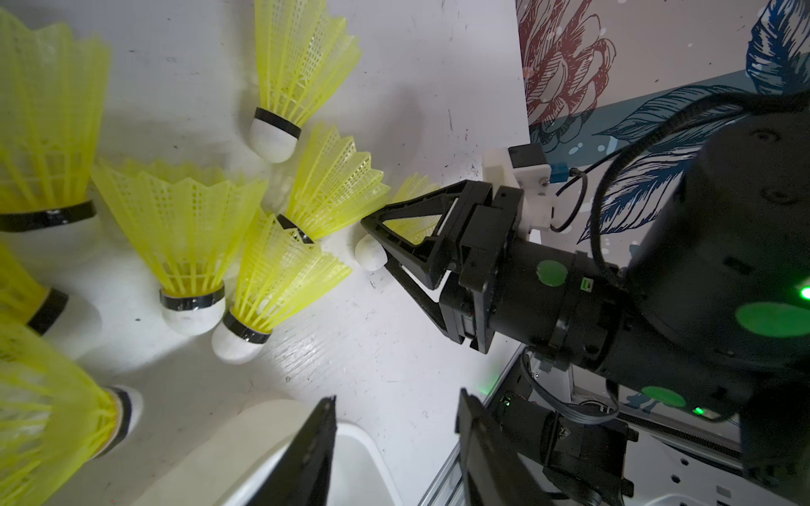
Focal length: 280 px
| Up/down (gripper camera) from the gripper axis to the shuttlecock at pixel (x=184, y=213) | up |
| L/R offset from the fingertips to the shuttlecock at pixel (x=184, y=213) (inches) | 3.4 to the left |
| the shuttlecock at pixel (x=184, y=213) approach depth from the gripper tips (inches) | 1.7 |
